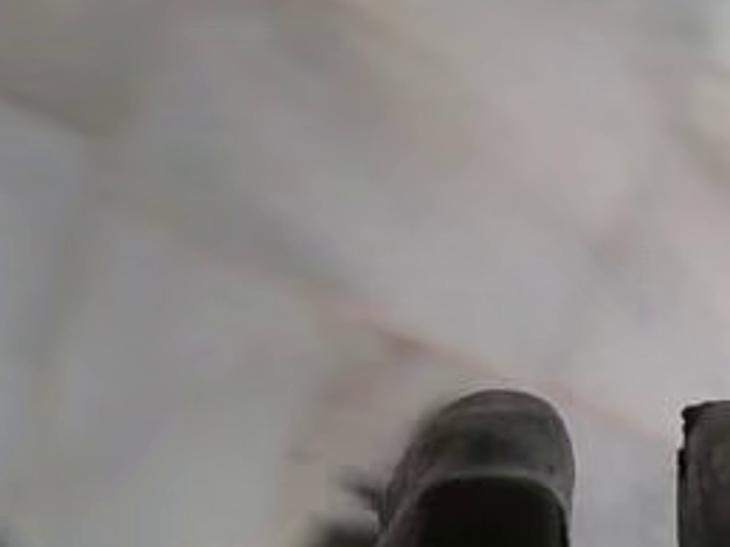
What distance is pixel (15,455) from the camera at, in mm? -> It's roughly 668 mm from the lens.
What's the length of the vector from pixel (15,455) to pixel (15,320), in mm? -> Somewhere around 76 mm.
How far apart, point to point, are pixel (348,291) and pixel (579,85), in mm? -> Around 175 mm.
